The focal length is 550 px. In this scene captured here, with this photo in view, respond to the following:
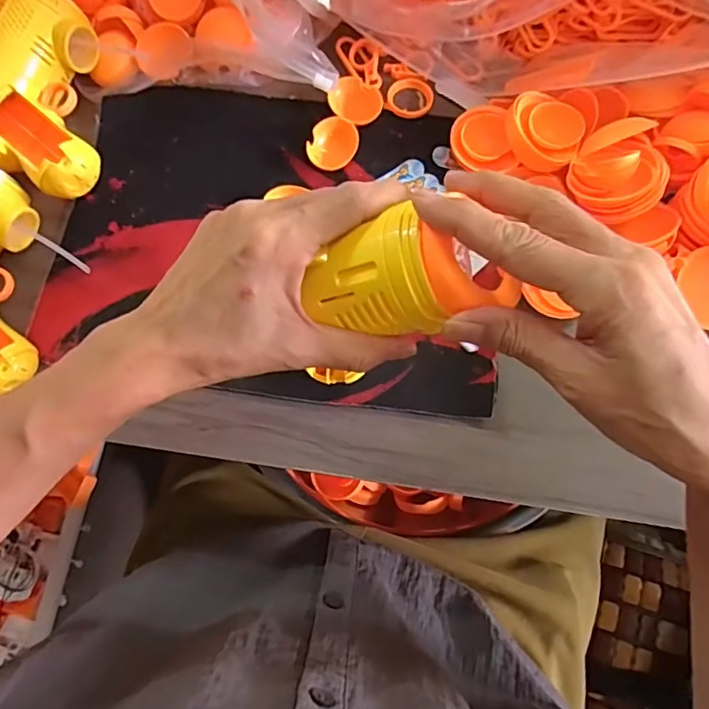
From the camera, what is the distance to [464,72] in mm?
426

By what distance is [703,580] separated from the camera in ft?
0.833

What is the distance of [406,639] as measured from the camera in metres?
0.340

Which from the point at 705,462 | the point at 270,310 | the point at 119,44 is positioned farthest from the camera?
the point at 119,44

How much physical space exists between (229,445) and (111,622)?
0.123m

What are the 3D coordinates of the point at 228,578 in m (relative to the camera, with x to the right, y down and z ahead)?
(-0.087, 0.155, 0.378)

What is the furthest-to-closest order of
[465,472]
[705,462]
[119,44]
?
[119,44], [465,472], [705,462]

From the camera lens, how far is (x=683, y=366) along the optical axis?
195mm

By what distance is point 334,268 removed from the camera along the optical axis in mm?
247

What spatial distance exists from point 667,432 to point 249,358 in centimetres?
17.1

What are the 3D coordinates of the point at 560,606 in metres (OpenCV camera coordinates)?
(0.174, 0.213, 0.464)

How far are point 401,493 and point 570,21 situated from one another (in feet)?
1.453

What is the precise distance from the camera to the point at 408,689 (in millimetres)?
293

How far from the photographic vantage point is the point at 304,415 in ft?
1.214

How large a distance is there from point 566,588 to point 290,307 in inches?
15.29

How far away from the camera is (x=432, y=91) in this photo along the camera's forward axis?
0.425m

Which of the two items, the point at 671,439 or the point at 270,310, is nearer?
the point at 671,439

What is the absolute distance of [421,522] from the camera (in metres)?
0.596

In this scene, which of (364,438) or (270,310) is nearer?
(270,310)

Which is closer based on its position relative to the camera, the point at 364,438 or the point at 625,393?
the point at 625,393

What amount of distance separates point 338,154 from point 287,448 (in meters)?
0.219

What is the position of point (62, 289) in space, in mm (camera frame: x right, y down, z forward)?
(-207, -46, 389)

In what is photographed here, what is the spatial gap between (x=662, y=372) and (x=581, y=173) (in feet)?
0.735
